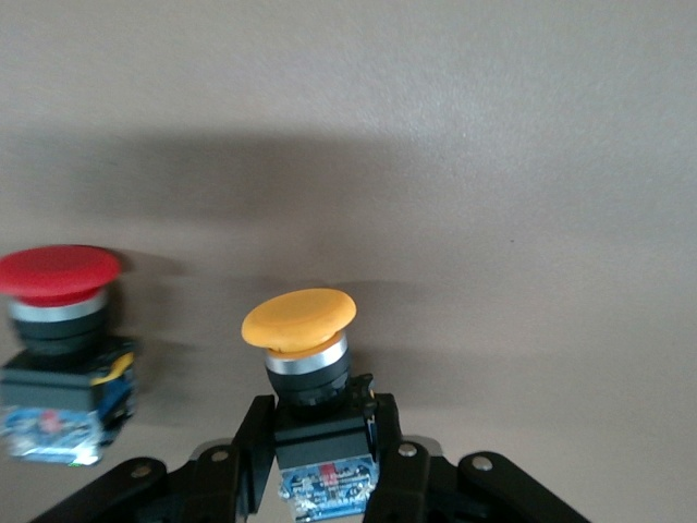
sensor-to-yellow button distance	14.3 centimeters
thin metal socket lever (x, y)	not in this picture
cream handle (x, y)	not in view
